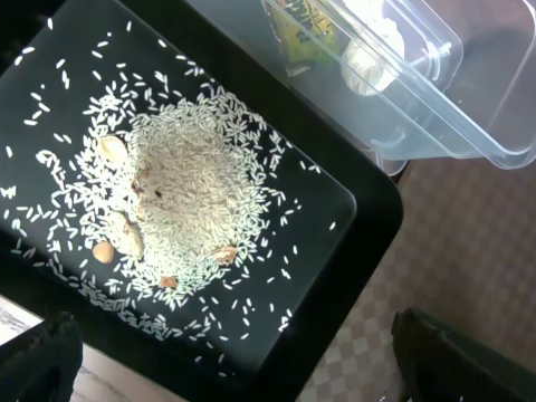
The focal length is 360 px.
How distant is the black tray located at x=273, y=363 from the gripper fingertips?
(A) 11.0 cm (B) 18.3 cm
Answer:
B
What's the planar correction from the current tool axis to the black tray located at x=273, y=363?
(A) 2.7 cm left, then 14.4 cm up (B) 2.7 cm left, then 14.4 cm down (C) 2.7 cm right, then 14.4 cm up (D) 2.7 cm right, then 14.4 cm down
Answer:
D
